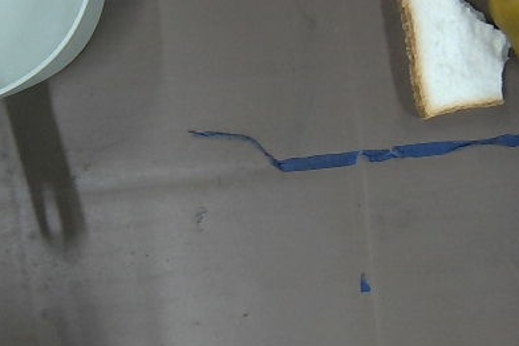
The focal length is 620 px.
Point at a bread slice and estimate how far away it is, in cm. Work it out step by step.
Location: (455, 51)
Opposite edges: (407, 41), (493, 26)
Size in the image = √((493 − 407)² + (41 − 26)²) = 87 px
Actual size ≈ 6.1 cm
Distance from the camera = focal length × actual size ÷ size in the image = 620 × 6.1 ÷ 87 = 43.5 cm
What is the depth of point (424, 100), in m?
0.433
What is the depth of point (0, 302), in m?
0.463
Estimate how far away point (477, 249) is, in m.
0.461
